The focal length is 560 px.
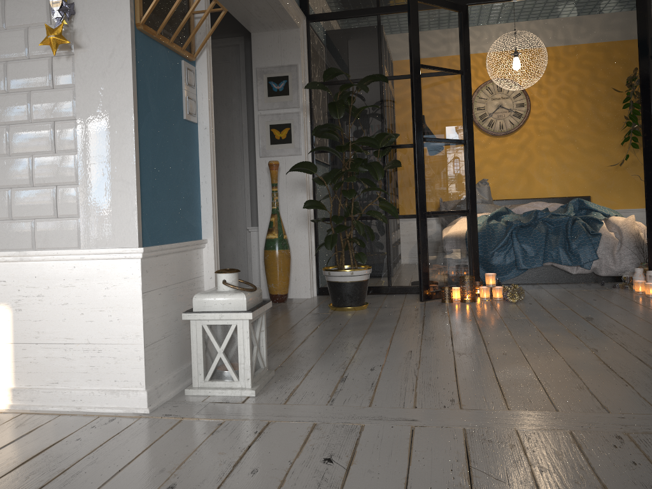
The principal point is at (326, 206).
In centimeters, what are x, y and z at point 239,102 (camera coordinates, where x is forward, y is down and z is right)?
(512, -94, -79)

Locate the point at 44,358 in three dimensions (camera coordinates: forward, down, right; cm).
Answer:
(212, 57, -106)

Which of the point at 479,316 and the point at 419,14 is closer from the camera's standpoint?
the point at 479,316

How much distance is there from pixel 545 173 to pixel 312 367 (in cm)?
532

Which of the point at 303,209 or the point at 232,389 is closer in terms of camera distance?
the point at 232,389

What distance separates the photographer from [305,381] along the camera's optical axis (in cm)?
233

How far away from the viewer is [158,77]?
7.35ft

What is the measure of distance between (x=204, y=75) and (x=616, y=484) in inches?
85.9

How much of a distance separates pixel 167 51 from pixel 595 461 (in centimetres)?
208

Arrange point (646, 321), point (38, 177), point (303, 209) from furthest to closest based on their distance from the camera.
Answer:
1. point (303, 209)
2. point (646, 321)
3. point (38, 177)

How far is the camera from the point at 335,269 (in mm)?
3931

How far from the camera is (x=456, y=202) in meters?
4.40

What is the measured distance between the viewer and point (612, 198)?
680 cm

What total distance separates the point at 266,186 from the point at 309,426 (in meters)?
3.03

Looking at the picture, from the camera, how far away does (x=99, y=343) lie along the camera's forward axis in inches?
81.8

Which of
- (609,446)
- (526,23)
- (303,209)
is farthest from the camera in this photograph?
(526,23)

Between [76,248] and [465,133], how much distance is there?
10.6 ft

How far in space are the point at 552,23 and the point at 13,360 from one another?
6848 millimetres

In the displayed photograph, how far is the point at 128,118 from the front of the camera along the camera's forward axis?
2032 mm

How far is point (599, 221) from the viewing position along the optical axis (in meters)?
4.92

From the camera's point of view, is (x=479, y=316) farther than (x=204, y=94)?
Yes

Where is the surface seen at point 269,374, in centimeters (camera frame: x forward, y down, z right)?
(236, 71, -24)

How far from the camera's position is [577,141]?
6.88m
